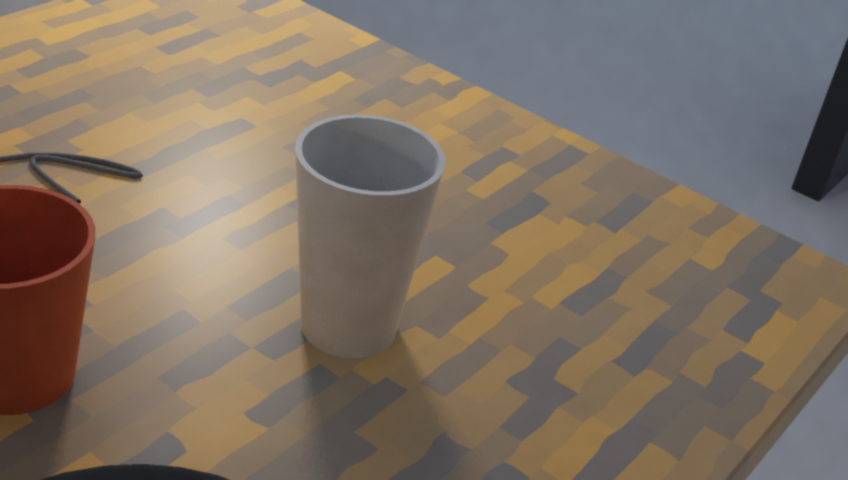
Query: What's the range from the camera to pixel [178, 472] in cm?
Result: 50.5
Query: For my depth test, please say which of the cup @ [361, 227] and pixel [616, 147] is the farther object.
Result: pixel [616, 147]
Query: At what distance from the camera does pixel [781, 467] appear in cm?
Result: 160.0
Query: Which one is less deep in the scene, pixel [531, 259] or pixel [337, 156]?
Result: pixel [337, 156]
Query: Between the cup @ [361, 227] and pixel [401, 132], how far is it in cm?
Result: 6.7
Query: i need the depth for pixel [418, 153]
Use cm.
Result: 59.4
